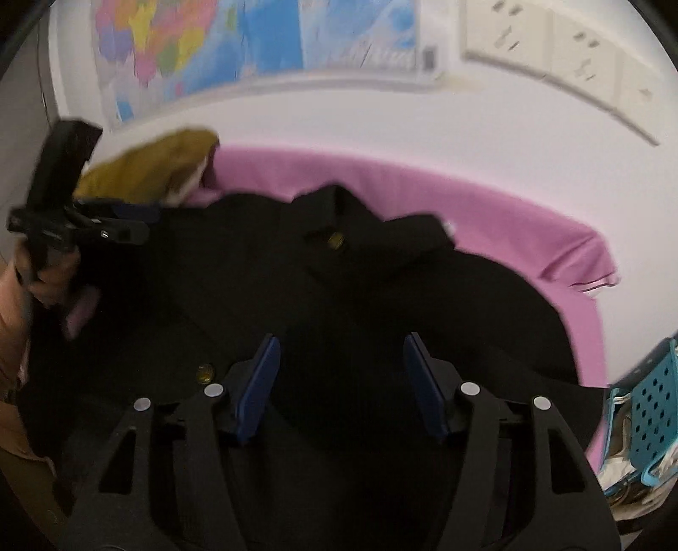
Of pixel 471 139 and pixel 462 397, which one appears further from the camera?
pixel 471 139

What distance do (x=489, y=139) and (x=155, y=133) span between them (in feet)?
2.085

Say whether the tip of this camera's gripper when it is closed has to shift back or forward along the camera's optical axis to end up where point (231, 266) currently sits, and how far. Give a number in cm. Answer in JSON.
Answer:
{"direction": "forward", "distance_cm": 8.9}

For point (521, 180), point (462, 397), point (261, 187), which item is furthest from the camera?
point (261, 187)

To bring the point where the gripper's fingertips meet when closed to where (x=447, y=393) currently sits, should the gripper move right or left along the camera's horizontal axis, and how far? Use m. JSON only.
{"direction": "right", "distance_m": 0.035}

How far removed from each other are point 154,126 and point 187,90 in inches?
6.58

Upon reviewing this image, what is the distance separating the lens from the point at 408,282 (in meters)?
0.190

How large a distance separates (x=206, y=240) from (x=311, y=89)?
0.722ft

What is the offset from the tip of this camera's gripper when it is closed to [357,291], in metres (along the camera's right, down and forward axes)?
(0.013, -0.028, 0.061)

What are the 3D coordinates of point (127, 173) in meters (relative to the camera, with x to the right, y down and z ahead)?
(-0.324, -0.164, 0.279)

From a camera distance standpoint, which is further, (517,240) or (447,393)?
(517,240)

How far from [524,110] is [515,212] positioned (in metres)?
0.117

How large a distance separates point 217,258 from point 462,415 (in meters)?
0.227

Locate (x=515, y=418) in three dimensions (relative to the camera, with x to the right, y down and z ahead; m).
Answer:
(0.057, 0.044, 0.061)

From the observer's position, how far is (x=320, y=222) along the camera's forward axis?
241mm

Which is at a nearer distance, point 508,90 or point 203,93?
point 508,90

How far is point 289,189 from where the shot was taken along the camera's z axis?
357 millimetres

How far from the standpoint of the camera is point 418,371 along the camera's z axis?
9.5 cm

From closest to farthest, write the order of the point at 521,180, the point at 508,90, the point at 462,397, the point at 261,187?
the point at 462,397, the point at 508,90, the point at 521,180, the point at 261,187

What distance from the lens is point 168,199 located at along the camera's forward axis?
0.298m

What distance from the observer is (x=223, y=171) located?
39.1 centimetres

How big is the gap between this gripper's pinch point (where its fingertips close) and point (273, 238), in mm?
149

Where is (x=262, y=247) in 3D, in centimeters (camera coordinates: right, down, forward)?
(-7.0, -3.0, 23.5)

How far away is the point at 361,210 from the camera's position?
24.4 cm

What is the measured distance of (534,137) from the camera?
18.3 centimetres

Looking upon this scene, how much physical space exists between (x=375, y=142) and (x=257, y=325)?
0.796 ft

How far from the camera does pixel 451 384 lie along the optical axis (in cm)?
7.9
